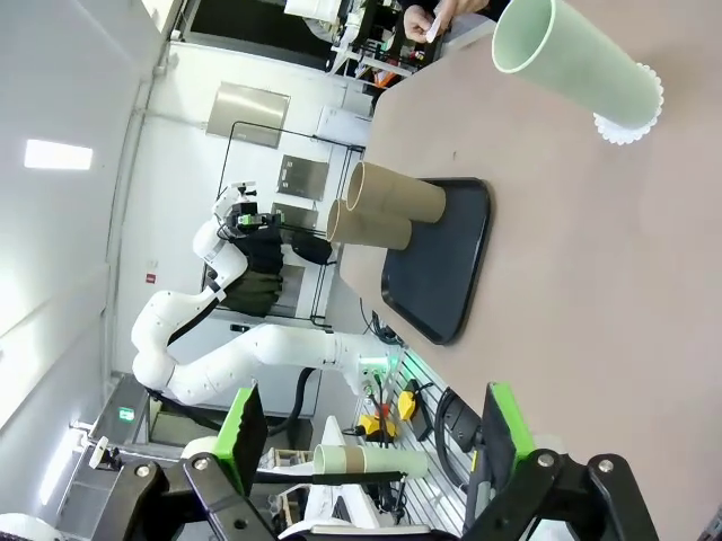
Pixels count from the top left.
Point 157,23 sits 127.5 in from the camera.
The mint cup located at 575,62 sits 10.3 in from the camera.
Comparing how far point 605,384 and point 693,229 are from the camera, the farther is point 605,384.
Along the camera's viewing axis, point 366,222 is 29.9 in out.
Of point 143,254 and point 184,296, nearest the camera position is point 184,296.
